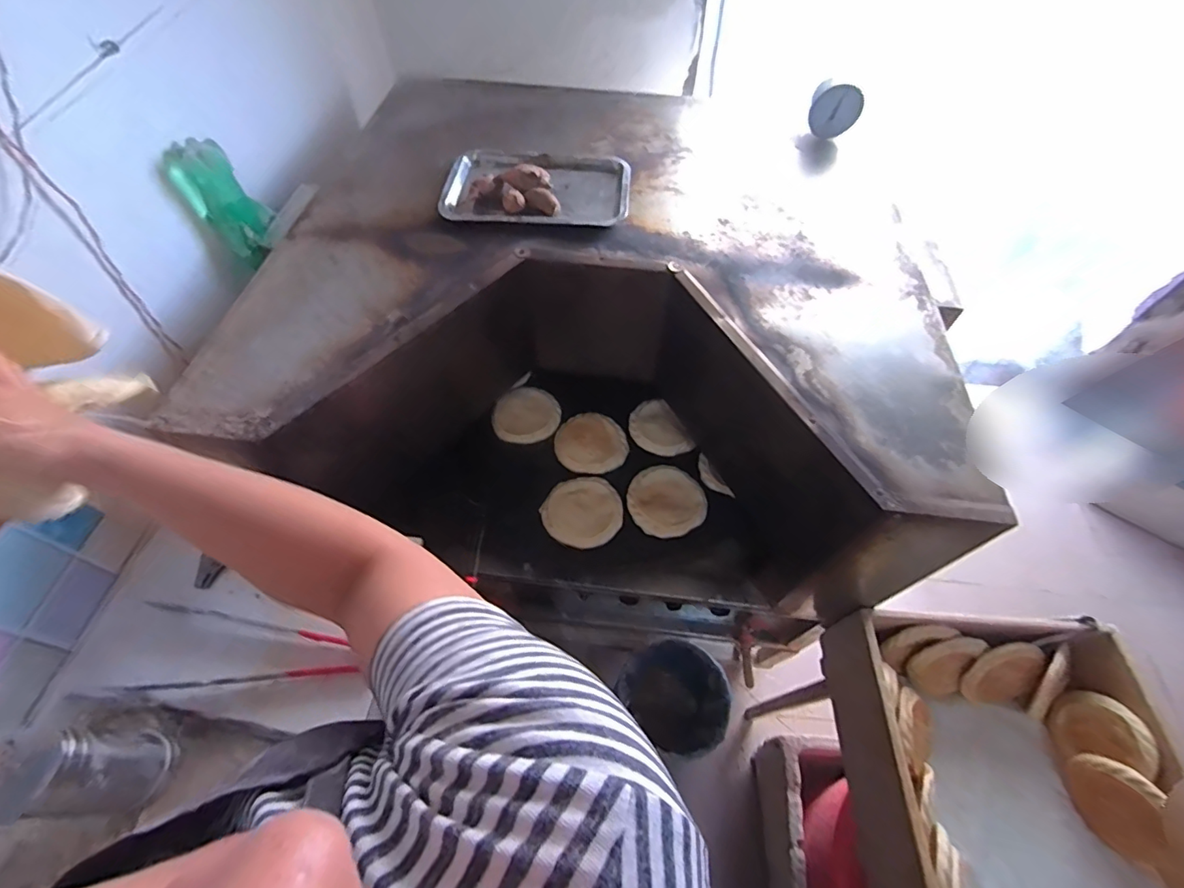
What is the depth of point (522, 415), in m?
0.986
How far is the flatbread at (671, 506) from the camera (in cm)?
89.8
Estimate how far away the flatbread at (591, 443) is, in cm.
96.0
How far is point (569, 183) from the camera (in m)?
0.855
